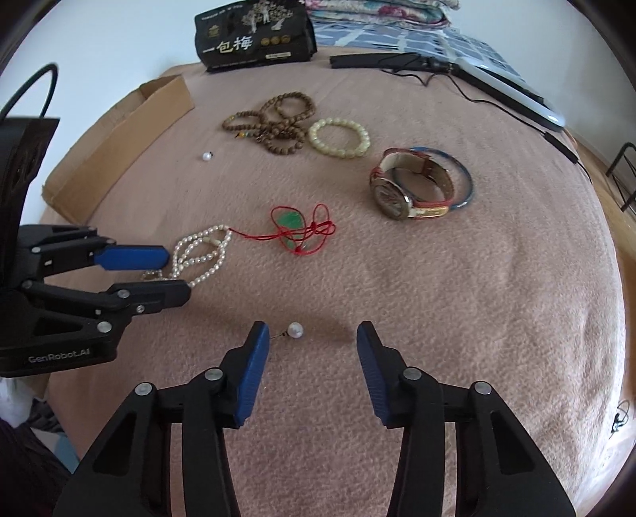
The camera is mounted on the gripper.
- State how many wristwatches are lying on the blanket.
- There is one wristwatch on the blanket.
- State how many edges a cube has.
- A cube has twelve edges.
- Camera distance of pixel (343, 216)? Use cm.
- I'd say 16.0 centimeters.
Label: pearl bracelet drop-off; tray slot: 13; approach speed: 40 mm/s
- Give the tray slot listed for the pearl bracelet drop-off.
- The pearl bracelet goes in tray slot 13.
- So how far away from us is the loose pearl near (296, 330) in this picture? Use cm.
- Around 12.8 centimeters.
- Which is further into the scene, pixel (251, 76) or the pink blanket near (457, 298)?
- Pixel (251, 76), I'd say.
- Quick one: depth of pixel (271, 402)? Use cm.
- Its depth is about 11.5 centimeters.
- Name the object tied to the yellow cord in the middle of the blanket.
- The cord is red; it holds a green pendant.
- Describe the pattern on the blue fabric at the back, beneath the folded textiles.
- A checked grid of light lines
